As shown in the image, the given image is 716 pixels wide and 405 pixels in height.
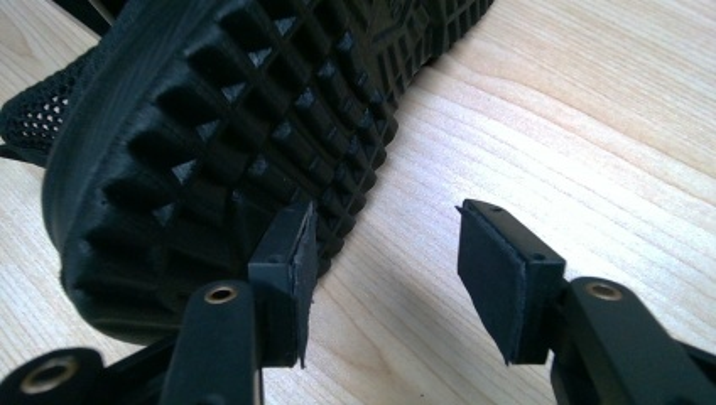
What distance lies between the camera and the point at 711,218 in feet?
0.44

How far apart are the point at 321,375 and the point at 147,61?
0.11 meters

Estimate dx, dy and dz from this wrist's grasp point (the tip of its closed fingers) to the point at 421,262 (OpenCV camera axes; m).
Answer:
(0.015, 0.016, 0.026)

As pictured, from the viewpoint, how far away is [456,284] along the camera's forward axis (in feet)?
0.44

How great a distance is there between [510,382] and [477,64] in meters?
0.13

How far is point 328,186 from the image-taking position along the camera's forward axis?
11.8cm

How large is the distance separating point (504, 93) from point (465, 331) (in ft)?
0.33

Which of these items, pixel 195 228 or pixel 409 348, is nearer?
pixel 195 228

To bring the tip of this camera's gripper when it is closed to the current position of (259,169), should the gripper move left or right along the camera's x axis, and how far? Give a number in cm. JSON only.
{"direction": "left", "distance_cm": 3.3}

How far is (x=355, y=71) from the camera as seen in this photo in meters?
0.10

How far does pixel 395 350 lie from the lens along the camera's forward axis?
129 mm

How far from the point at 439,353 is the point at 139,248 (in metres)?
0.10

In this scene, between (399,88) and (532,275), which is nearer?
(532,275)

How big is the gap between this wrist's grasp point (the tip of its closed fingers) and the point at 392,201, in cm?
3.6

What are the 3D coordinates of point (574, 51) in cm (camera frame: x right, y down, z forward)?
(9.7, -6.8, 16.3)

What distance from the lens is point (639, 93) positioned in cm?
15.3

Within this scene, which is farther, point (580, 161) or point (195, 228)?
point (580, 161)

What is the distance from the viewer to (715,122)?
0.15 m

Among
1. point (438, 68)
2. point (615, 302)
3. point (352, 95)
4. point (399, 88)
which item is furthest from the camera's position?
point (438, 68)

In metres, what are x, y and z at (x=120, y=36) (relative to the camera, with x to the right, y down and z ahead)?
(-0.055, -0.038, 0.084)

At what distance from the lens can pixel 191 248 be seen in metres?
0.08

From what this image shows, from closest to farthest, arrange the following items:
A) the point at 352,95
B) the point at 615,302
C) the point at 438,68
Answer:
the point at 615,302
the point at 352,95
the point at 438,68

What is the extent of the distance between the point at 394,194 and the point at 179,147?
9.3cm

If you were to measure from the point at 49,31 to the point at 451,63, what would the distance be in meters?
0.21

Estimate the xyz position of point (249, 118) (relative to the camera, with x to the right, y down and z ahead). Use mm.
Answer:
(-24, -18, 80)

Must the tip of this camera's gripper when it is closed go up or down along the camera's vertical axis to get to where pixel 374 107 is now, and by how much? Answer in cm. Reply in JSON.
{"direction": "up", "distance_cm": 3.8}

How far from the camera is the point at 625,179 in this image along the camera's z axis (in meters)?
0.14
